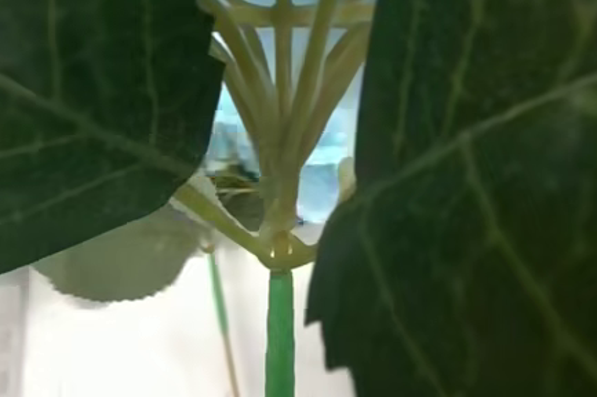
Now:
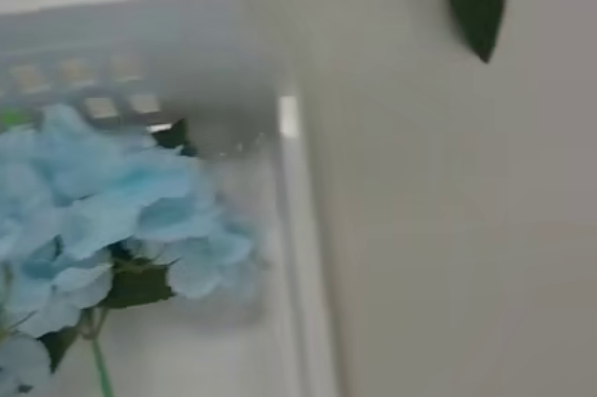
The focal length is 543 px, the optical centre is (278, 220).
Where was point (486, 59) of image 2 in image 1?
out of view
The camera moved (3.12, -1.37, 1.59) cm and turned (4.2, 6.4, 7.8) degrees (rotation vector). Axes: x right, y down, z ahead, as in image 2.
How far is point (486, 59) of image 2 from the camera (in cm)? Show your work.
Match in image 1: out of view, so can't triangulate
Estimated depth: about 34.9 cm
